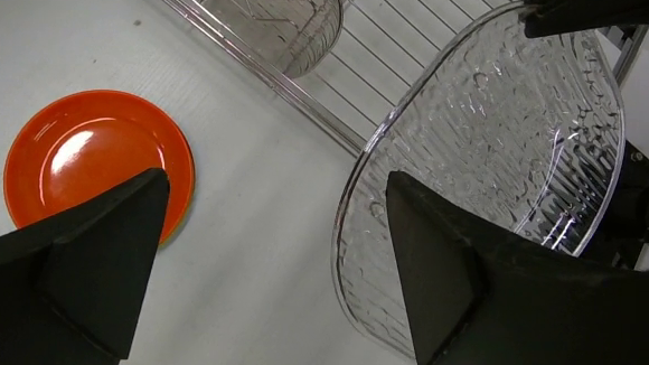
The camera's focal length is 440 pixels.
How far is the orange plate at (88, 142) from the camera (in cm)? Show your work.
True span: about 15.1 cm
Edge pixels: (9, 152), (194, 173)
Span in pixels = sqrt((194 - 9)^2 + (173 - 152)^2) = 186 px
Distance from the camera = focal length * true span / span in pixels = 440 * 15.1 / 186 = 35.7 cm
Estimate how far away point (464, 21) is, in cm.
52.9
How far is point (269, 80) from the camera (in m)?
0.454
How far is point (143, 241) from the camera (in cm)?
12.6
